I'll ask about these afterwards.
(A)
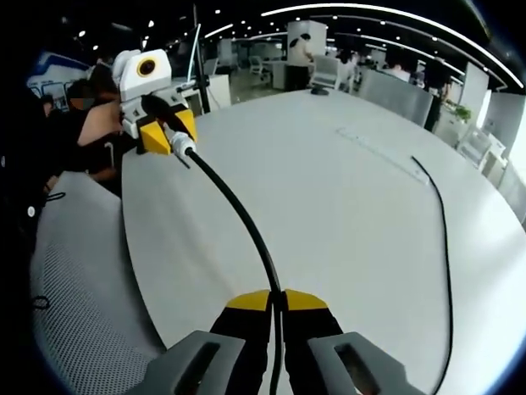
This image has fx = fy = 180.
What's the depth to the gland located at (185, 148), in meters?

The gland located at (185, 148) sits about 0.147 m away.

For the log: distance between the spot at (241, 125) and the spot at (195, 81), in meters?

The distance is about 0.284 m.

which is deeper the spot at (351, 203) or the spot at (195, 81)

Probably the spot at (195, 81).

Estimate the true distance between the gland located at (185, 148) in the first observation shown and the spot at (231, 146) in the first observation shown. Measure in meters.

Roughly 0.291 m.

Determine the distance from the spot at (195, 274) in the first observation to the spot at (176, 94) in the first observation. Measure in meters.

About 0.242 m apart.

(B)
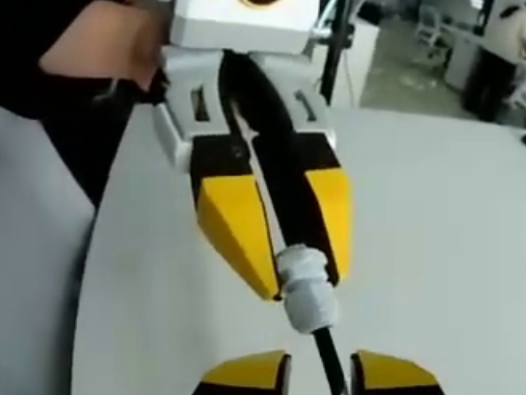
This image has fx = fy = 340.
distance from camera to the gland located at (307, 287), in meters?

Around 0.114 m.

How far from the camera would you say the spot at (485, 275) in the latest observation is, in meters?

Approximately 0.324 m.

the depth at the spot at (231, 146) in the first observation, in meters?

Somewhere near 0.427 m.

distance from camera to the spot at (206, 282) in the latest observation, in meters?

Close to 0.299 m.

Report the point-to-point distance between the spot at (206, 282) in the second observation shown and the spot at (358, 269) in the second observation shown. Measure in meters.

It comes to 0.150 m.

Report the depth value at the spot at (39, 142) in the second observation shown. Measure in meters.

The spot at (39, 142) in the second observation shown sits about 0.293 m away.

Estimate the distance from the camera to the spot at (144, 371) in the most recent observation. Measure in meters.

Estimated at 0.223 m.

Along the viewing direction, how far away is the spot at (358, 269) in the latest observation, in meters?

It's 0.326 m away.

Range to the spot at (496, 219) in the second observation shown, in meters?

It's roughly 0.411 m from the lens.

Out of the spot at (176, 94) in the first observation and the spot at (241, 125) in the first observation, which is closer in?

The spot at (176, 94) in the first observation is closer to the camera.

